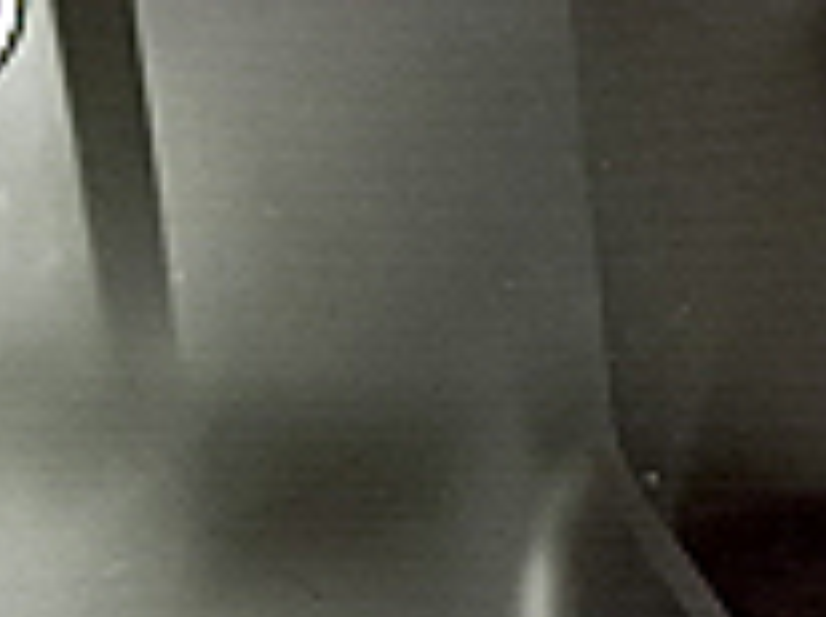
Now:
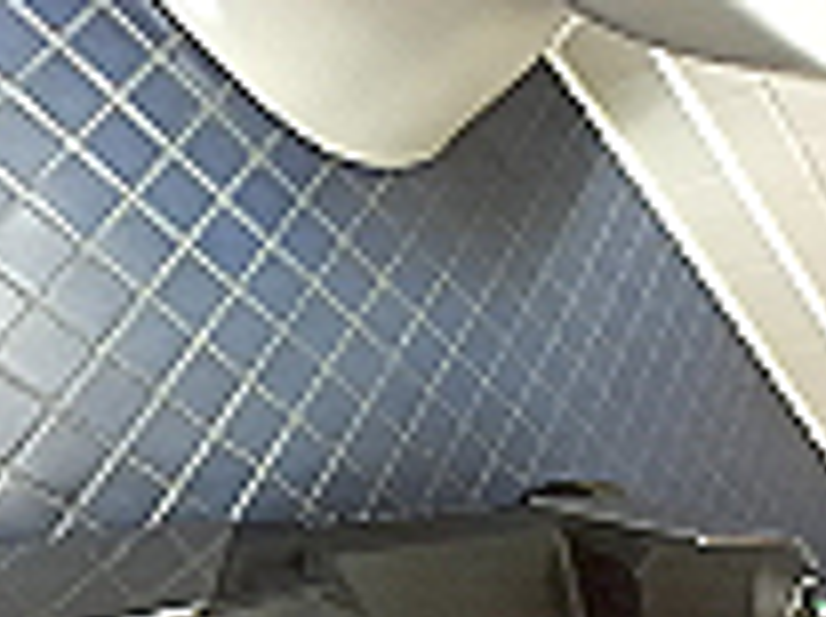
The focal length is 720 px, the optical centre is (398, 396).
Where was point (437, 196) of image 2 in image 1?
out of view
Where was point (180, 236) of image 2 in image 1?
out of view
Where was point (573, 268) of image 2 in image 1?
out of view
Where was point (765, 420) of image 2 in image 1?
out of view
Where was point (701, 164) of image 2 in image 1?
out of view
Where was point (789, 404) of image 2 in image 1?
out of view
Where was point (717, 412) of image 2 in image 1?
out of view
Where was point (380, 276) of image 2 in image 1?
out of view
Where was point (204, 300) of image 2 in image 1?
out of view
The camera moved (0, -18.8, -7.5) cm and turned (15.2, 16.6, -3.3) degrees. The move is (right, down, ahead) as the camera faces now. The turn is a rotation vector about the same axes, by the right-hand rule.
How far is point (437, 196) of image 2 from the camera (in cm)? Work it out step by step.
Same point in image 1: out of view, so can't triangulate
Estimated depth ≈ 70.7 cm
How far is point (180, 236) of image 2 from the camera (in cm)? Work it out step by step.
Same point in image 1: out of view, so can't triangulate
Estimated depth ≈ 56.2 cm
